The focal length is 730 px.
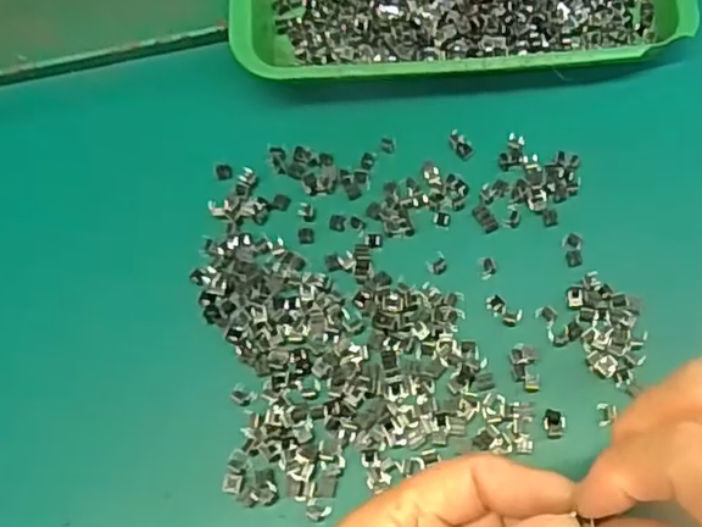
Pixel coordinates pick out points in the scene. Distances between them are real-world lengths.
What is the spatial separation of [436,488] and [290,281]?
0.130 meters

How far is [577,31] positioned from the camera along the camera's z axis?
1.136 ft

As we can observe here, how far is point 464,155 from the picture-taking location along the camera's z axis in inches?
13.18

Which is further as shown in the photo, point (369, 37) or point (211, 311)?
point (369, 37)

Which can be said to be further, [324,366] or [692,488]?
[324,366]

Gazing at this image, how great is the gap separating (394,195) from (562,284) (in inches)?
3.36

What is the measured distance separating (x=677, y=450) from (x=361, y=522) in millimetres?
98

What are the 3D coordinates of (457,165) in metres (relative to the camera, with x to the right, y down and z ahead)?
(0.049, -0.045, 0.333)

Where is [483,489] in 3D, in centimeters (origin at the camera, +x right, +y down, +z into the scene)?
(4.0, 6.9, 21.9)

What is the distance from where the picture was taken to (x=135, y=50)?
39.2 cm

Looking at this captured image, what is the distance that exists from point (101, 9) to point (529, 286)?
0.264 metres

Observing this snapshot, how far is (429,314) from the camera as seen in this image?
30.6 centimetres

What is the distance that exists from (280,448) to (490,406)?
83 mm

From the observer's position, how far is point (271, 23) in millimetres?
374

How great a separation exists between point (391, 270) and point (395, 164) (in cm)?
5.3

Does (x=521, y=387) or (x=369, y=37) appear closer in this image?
(x=521, y=387)

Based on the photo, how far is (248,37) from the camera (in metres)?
0.354

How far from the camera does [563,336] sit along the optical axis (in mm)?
292

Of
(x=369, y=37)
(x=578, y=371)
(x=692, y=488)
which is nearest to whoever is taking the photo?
(x=692, y=488)

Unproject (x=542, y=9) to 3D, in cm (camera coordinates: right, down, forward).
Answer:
(9.2, -12.2, 34.4)

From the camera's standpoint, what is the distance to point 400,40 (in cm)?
35.0

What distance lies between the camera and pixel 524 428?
27.9 cm

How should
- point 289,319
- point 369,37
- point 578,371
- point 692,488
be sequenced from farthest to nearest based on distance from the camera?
point 369,37 → point 289,319 → point 578,371 → point 692,488
